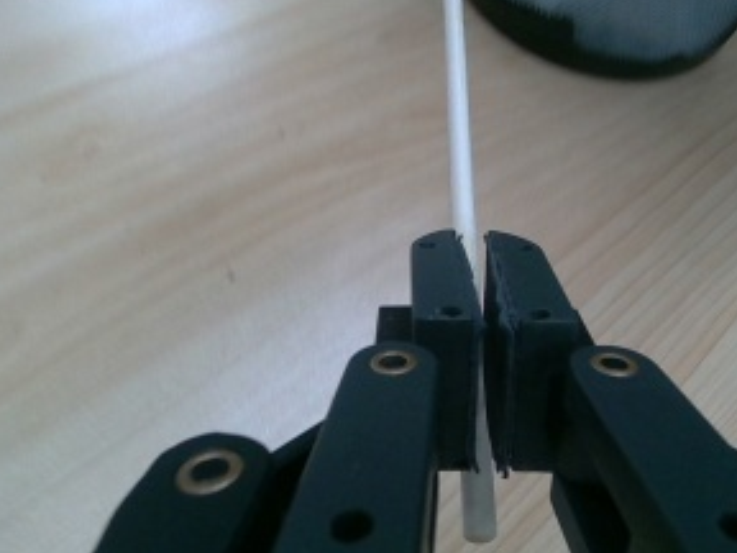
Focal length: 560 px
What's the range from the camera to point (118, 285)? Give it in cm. The depth is 23.7 centimetres.
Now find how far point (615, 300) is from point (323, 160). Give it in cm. The distance is about 15.2 centimetres.
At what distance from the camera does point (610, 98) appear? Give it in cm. 30.1 centimetres, roughly.
